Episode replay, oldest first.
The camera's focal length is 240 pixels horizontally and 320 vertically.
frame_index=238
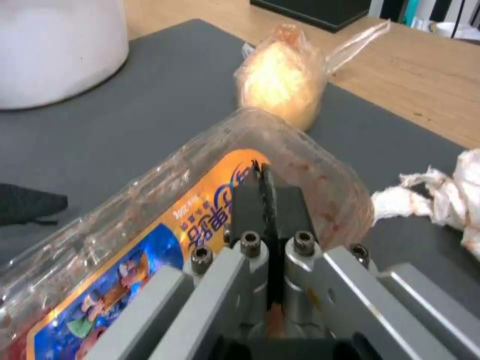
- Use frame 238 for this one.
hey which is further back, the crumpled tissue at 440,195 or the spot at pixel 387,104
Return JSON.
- {"answer": "spot at pixel 387,104"}
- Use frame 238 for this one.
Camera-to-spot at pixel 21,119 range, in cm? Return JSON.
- {"answer_cm": 27.5}
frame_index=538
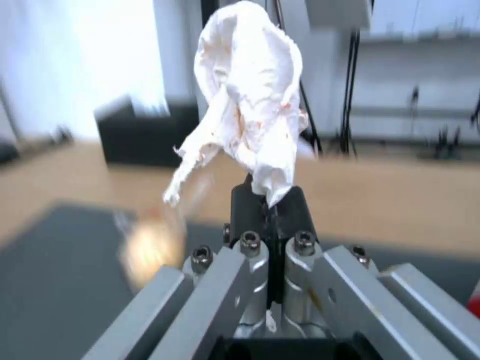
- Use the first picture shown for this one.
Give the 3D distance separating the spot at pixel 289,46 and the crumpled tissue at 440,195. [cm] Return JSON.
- {"answer_cm": 14.6}
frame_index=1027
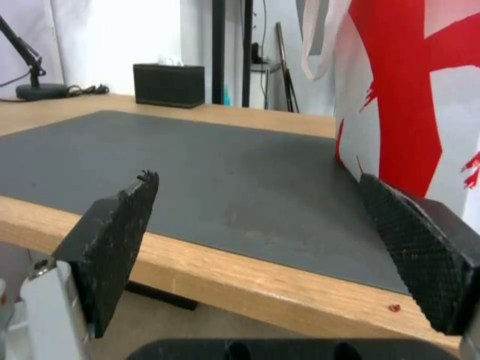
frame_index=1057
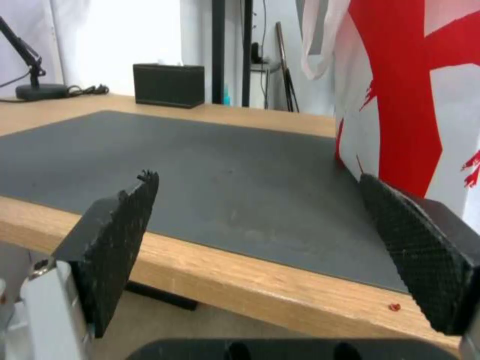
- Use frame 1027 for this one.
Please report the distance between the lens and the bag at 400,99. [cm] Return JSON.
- {"answer_cm": 22.1}
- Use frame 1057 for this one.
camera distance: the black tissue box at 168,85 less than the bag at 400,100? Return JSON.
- {"answer": false}
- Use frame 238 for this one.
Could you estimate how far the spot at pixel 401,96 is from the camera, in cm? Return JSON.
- {"answer_cm": 27.8}
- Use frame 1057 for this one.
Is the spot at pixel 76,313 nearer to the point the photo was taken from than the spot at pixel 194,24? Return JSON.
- {"answer": true}
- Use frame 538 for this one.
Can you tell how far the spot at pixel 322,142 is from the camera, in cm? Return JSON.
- {"answer_cm": 279.6}
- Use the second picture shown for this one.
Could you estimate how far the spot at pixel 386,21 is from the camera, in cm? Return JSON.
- {"answer_cm": 214.7}
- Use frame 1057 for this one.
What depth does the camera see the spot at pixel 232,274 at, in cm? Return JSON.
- {"answer_cm": 23.3}
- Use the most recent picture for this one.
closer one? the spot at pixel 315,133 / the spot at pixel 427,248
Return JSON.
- {"answer": "spot at pixel 427,248"}
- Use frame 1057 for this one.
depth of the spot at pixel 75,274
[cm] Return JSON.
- {"answer_cm": 7.1}
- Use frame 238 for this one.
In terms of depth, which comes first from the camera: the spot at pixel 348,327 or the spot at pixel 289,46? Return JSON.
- {"answer": "spot at pixel 348,327"}
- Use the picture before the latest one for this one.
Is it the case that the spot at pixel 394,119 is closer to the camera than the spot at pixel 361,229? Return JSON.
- {"answer": true}
